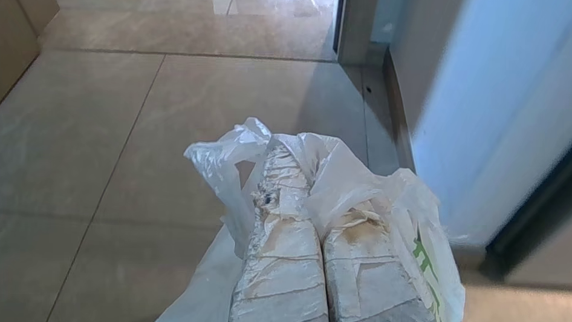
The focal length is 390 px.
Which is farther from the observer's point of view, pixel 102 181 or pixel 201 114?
pixel 201 114

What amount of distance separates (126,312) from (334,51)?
96.7 centimetres

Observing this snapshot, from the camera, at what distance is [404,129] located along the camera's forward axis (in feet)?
3.20

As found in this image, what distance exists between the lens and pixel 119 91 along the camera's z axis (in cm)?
114.2

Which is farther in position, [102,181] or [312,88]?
[312,88]

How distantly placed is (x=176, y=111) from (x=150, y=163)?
0.19 m

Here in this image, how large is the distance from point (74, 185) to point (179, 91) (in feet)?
1.31

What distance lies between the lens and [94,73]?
3.923ft

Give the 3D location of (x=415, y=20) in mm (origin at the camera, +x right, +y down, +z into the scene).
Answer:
(307, -333, 950)

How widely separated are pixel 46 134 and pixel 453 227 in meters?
1.01

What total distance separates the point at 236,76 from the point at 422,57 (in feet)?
1.81

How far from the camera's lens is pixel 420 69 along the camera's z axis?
0.90 metres

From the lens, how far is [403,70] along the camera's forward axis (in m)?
1.04

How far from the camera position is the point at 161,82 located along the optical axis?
3.840 feet

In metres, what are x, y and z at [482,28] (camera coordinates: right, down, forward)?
(0.300, -0.203, 0.610)

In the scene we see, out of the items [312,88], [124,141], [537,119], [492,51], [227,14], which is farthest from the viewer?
[227,14]

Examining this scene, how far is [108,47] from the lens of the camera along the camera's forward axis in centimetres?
128.4

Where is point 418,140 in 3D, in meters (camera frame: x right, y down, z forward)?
(0.293, -0.045, 0.885)

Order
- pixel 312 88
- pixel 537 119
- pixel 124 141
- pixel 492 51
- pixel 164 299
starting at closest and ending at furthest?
1. pixel 537 119
2. pixel 492 51
3. pixel 164 299
4. pixel 124 141
5. pixel 312 88

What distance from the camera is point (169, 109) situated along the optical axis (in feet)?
3.59

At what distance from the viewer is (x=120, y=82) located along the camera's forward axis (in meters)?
1.17

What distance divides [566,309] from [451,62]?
51.9cm

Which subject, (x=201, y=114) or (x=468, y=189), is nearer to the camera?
(x=468, y=189)
